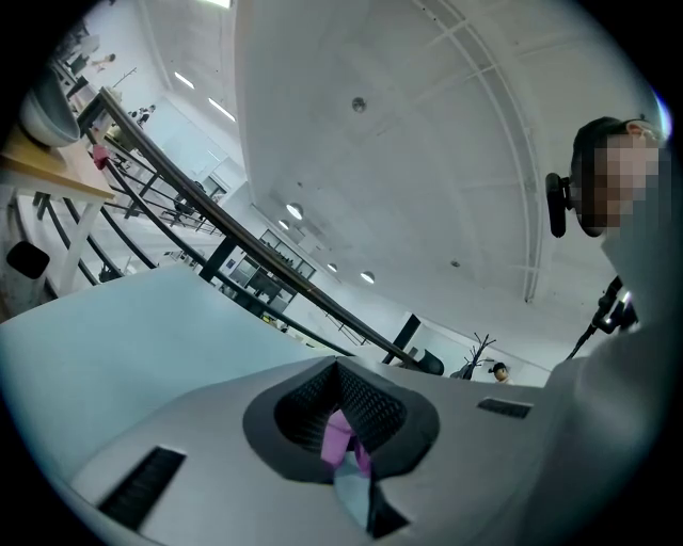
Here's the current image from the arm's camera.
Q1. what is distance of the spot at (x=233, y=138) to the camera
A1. 311.0 cm

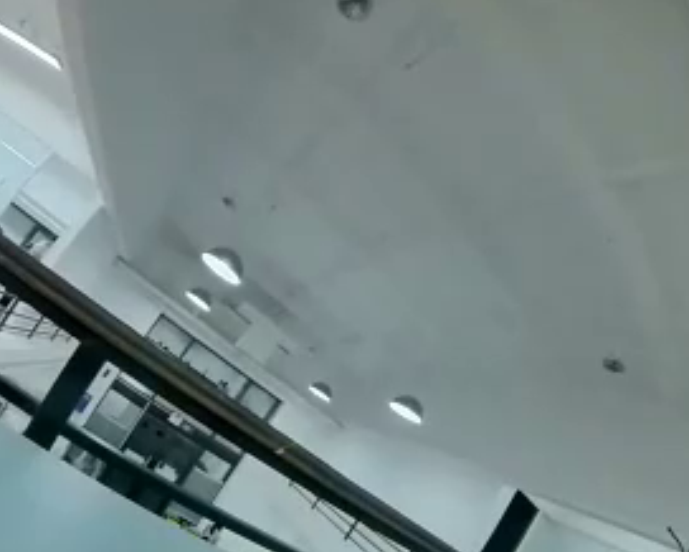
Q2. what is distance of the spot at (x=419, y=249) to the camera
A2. 378.9 cm

